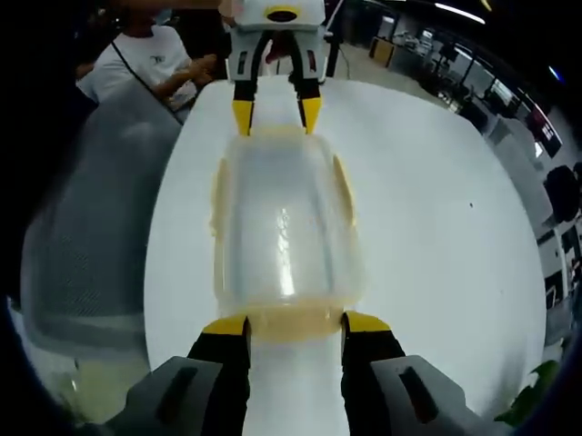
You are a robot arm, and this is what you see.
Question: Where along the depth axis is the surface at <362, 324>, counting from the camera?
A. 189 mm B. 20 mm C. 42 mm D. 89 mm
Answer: D

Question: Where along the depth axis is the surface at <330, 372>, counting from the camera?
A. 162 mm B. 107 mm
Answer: A

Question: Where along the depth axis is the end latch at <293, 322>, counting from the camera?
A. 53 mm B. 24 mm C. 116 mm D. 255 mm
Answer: C

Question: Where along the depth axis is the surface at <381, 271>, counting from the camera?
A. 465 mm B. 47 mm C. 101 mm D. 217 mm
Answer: D

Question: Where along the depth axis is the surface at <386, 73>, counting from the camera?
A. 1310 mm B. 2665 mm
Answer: B

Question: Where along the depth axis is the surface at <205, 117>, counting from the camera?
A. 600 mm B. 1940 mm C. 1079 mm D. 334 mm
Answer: D

